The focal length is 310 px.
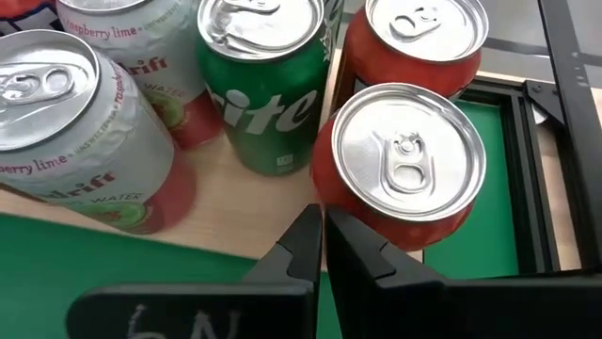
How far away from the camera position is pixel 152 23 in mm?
135

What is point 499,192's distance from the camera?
0.28m

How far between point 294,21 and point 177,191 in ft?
0.38

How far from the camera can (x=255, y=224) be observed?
21.6 cm

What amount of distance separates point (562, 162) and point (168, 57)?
0.35 metres

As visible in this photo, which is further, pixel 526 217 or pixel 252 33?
pixel 526 217

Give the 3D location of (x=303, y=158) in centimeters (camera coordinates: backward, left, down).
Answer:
(-21.3, -0.3, -0.7)

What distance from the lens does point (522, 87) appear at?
12.12 inches

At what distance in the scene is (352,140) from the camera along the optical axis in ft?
0.36

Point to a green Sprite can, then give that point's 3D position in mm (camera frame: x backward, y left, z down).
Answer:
(268,79), at (-127, 13, -37)

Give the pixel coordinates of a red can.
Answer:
[406, 168]

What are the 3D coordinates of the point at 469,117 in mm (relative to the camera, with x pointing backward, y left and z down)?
(-311, -174, -52)

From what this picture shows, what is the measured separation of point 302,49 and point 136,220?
0.13 meters

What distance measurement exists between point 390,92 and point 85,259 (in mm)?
267

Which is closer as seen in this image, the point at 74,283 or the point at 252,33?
the point at 252,33

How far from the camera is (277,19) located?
12.5 centimetres

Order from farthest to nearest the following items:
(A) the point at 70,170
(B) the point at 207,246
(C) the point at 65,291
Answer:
(C) the point at 65,291, (B) the point at 207,246, (A) the point at 70,170

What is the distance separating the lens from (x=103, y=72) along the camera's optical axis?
11.7 centimetres

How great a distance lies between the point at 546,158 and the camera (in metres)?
0.29
